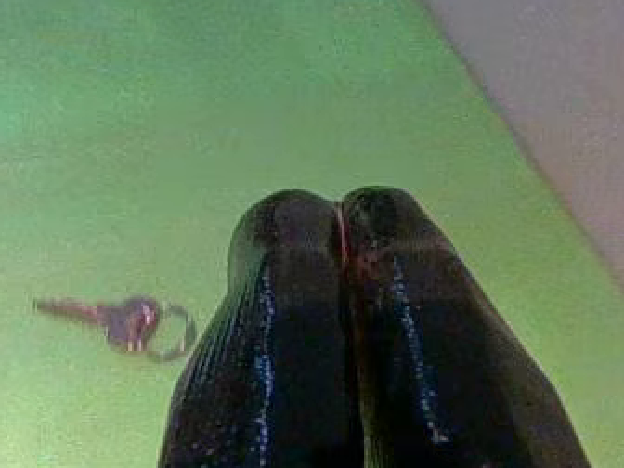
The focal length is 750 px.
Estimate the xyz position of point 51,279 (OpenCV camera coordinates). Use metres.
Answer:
(-0.108, 0.019, 0.307)

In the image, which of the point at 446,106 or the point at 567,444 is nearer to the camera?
the point at 567,444

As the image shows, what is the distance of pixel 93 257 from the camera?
316 millimetres

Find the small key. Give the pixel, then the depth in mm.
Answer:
(123, 324), 295 mm

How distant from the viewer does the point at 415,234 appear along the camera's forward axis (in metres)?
0.083

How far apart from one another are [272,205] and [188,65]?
33.2 cm

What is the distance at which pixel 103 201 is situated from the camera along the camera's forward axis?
1.105 feet

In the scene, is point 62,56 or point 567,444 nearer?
point 567,444

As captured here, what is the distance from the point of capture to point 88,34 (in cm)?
42.2

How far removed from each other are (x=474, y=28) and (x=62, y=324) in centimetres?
26.3

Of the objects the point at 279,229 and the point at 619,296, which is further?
the point at 619,296

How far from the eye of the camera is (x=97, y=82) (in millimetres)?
393

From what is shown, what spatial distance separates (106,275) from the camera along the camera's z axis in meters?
0.310

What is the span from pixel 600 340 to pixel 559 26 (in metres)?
0.138

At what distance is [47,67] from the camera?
1.309 feet

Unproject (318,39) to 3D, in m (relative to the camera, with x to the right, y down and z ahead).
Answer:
(0.004, -0.113, 0.429)

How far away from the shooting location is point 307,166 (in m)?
0.361

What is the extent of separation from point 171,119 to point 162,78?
3.4 cm
